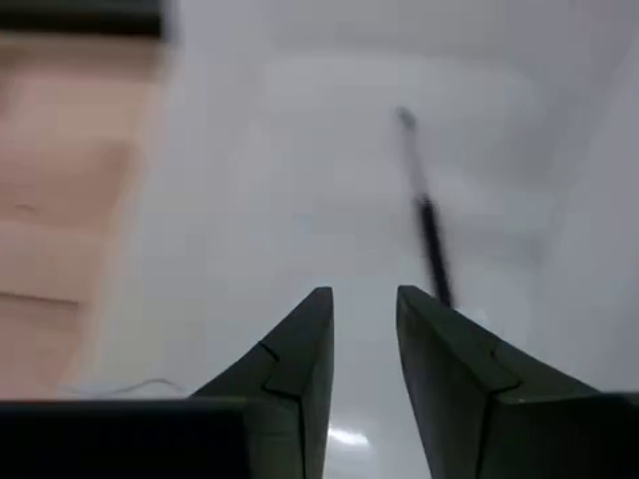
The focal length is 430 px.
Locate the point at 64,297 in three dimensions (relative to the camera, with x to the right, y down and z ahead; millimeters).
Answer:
(-111, 25, 192)

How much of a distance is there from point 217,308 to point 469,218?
0.11 m

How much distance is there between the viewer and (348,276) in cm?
17.0

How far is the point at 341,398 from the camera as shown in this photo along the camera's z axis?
0.16 m

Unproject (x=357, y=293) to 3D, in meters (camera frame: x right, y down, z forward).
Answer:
(0.015, 0.021, 0.168)

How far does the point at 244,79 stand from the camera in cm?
19.1

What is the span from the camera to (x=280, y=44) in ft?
0.61

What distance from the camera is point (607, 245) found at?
0.476 feet

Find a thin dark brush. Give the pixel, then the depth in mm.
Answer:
(425,229), 170 mm

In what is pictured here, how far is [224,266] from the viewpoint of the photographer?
180mm

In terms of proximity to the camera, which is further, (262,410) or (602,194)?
(602,194)

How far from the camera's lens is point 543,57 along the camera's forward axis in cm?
15.4

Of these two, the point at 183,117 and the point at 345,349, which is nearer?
the point at 345,349

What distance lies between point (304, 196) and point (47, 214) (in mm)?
121

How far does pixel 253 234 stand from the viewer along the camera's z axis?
18.1 centimetres

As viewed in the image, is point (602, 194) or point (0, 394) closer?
point (602, 194)

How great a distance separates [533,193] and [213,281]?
5.15 inches

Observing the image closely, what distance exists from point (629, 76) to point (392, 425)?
0.14m
